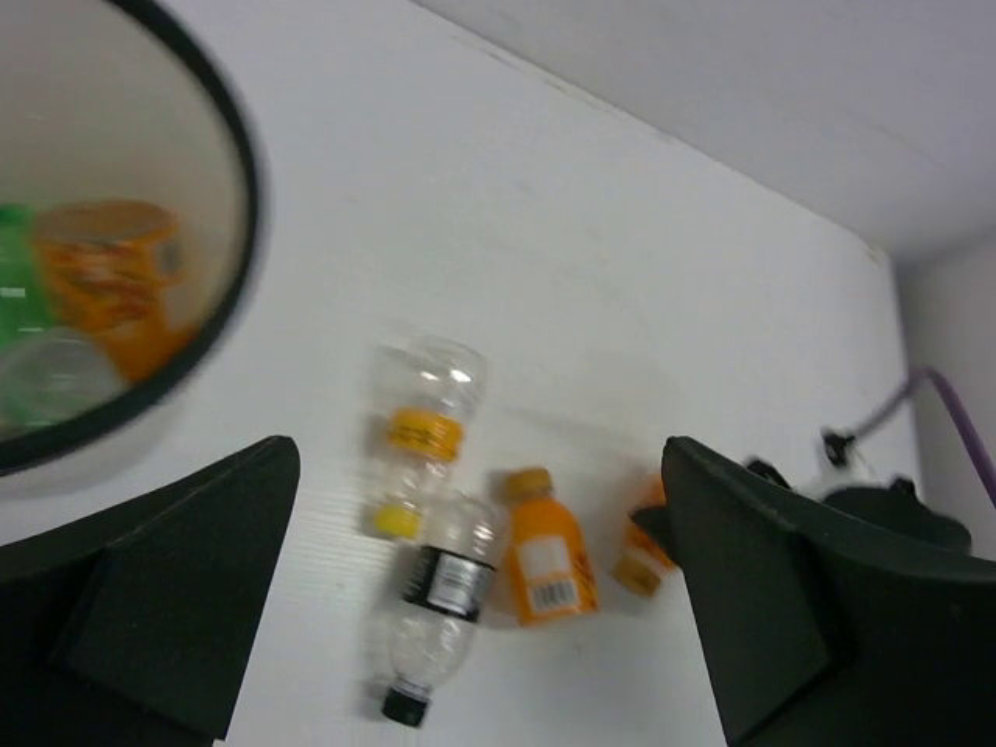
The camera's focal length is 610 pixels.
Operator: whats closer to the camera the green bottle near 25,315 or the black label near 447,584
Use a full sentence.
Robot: Comparing how far the green bottle near 25,315 and the black label near 447,584 are from the camera, the nearer is the green bottle.
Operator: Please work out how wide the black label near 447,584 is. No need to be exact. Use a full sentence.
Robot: Side to side, the width of the black label near 447,584 is about 5 cm.
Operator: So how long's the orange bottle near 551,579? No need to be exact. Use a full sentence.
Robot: In the real world, the longest dimension of the orange bottle near 551,579 is about 11 cm.
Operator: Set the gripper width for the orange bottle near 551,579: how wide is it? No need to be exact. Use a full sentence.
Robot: For the orange bottle near 551,579, the width is 6 cm.
